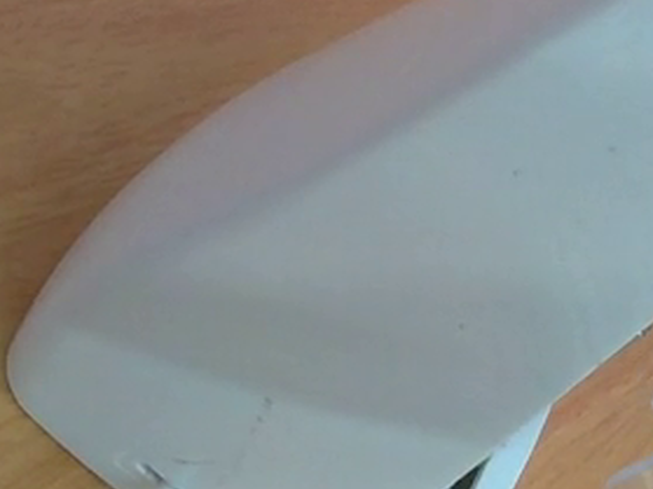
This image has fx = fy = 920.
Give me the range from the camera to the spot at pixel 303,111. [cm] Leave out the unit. 14.3
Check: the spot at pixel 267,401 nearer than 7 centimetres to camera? No
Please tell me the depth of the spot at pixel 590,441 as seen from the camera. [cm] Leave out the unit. 29.4
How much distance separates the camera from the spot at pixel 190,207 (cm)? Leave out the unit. 15.7
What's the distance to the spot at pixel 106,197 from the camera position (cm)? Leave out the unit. 25.1
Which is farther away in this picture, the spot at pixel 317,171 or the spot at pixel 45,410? spot at pixel 45,410
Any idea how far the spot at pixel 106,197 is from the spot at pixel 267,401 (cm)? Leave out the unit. 10.0
